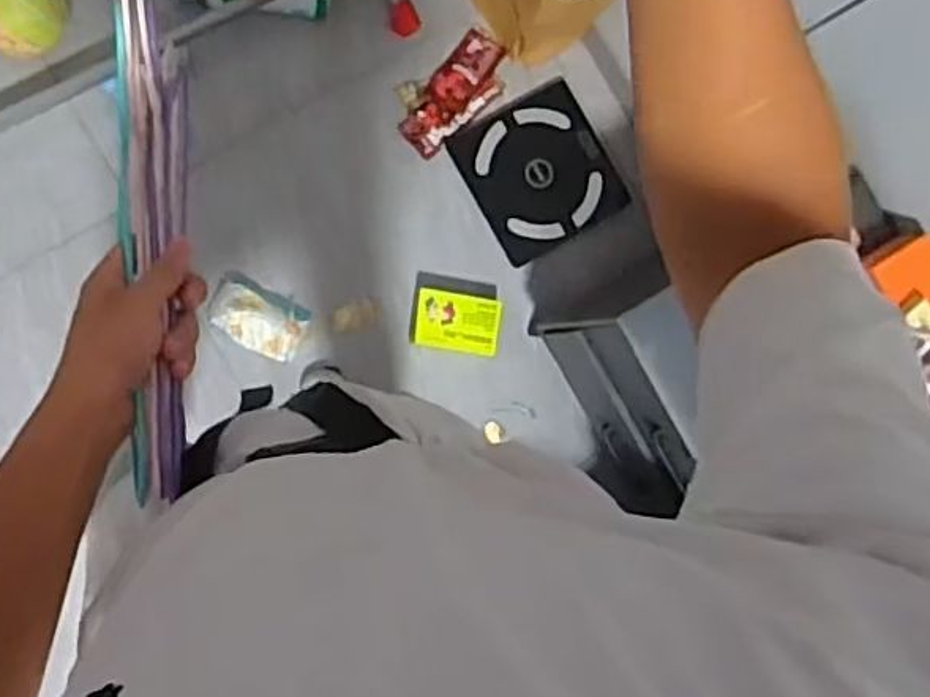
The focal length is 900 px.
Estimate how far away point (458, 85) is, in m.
1.644
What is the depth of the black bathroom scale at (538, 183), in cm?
168.7
